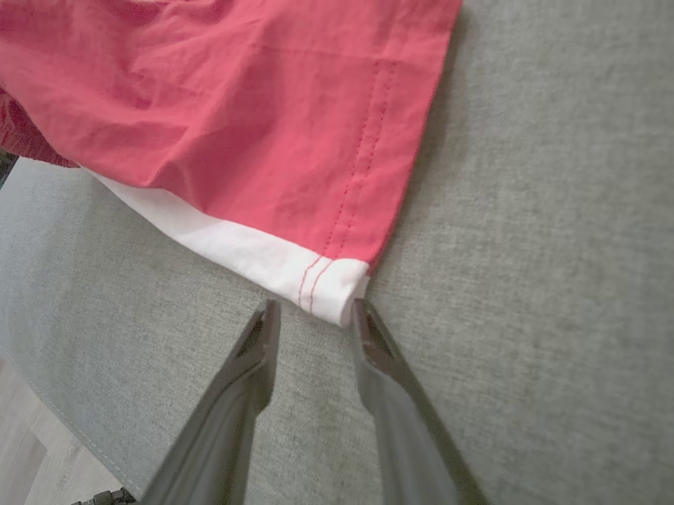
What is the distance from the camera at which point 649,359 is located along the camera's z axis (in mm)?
69

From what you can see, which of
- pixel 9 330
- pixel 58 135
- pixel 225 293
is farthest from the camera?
pixel 9 330

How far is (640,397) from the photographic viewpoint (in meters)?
0.069

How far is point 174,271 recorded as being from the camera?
147mm

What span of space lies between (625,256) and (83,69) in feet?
0.880

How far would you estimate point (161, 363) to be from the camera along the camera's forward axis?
0.138 m

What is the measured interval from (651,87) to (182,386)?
16.8 centimetres

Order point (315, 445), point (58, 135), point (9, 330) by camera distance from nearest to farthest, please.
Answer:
point (315, 445) → point (58, 135) → point (9, 330)

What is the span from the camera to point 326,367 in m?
0.101

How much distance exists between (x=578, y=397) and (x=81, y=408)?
216mm

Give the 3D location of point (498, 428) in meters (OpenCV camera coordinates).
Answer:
(0.037, 0.040, 0.078)

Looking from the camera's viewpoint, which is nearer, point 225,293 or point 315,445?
point 315,445

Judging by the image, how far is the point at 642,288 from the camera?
7.4cm

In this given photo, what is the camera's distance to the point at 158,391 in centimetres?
13.7

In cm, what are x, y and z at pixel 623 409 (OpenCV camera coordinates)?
(5.9, 3.2, 7.1)

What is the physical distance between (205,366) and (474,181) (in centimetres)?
11.0

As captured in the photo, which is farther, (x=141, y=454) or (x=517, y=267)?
(x=141, y=454)

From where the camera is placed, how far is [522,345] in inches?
3.19

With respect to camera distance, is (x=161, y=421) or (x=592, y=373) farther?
(x=161, y=421)

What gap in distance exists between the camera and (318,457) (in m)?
0.097

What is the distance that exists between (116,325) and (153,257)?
4.0 centimetres

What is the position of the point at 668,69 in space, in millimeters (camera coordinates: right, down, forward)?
(76, -42, 83)
